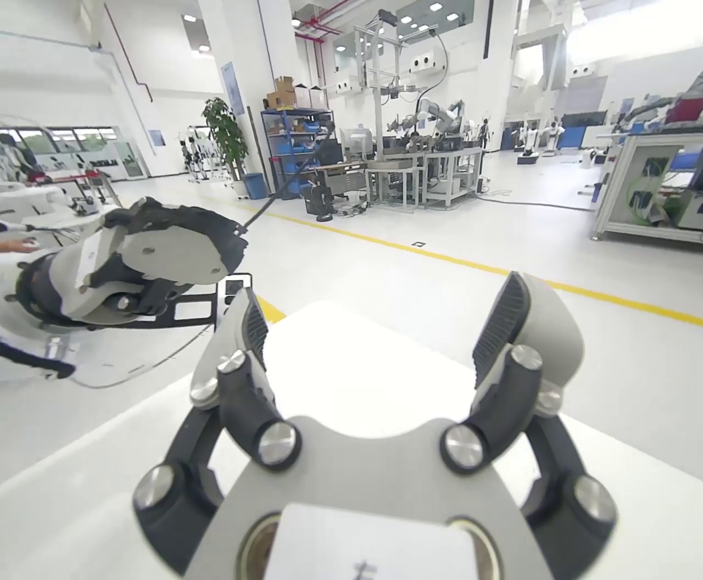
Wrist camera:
[request] What's the actual width across the potted plant?
(1) 0.78 meters
(2) 0.50 meters
[reply] (2)
